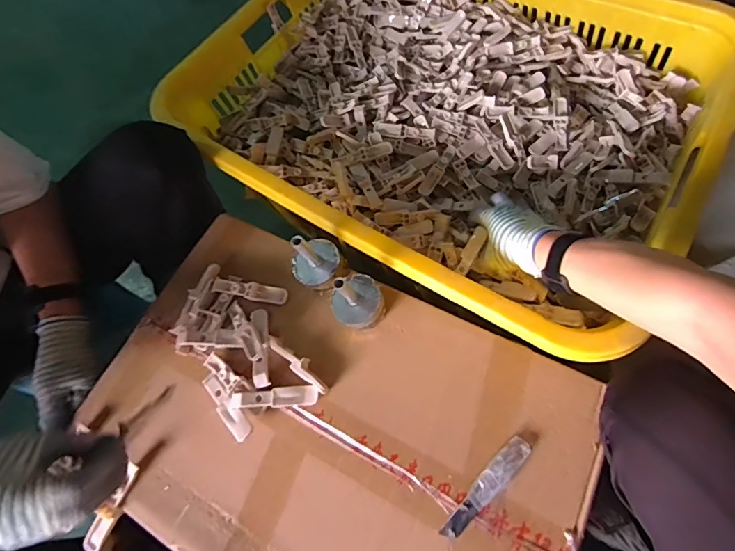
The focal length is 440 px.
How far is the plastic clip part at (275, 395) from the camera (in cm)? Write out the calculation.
Endpoints: (230, 400), (320, 395)
Real size ≈ 10.6 cm
Size in pixels = √((320 − 230)² + (400 − 395)²) = 90 px
Depth = focal length × real size / size in pixels = 440 × 10.6 / 90 = 51.8 cm
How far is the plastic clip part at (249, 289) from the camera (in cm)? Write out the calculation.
Endpoints: (213, 282), (287, 299)
Real size ≈ 10.3 cm
Size in pixels = √((287 − 213)² + (299 − 282)²) = 76 px
Depth = focal length × real size / size in pixels = 440 × 10.3 / 76 = 59.6 cm
